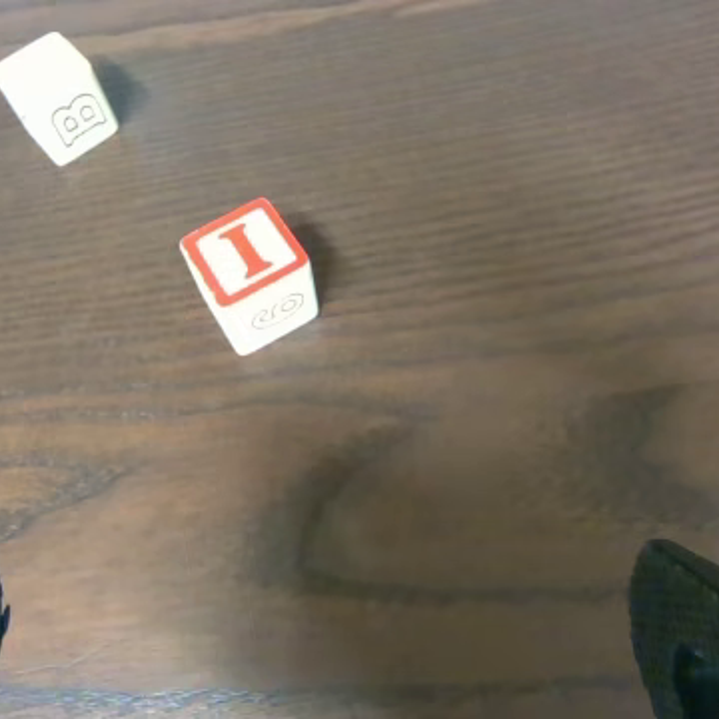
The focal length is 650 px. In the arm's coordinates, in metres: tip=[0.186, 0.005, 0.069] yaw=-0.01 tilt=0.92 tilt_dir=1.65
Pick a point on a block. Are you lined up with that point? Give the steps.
Block: pixel (242, 252)
Where the gripper would land if lowered straight down: (343, 640)
Offset right in the image ≈ -0.025 m
Offset up in the image ≈ 0.102 m
Image right, in the arm's axes = (cos(yaw), sin(yaw)) = (cos(-0.01), sin(-0.01)) = (1.000, -0.010)
Image up, in the arm's axes = (-sin(yaw), cos(yaw)) = (0.010, 1.000)
Move = offset right * image right + offset up * image up = -0.025 * (1.000, -0.010) + 0.102 * (0.010, 1.000) = (-0.024, 0.102) m
Target = tip + move = (0.186, 0.005) + (-0.024, 0.102) = (0.162, 0.107) m
Length of the move = sqrt((-0.024)^2 + 0.102^2) = 0.105 m
Lined up (within 0.02 m)? 0.105 >= 0.02, so no
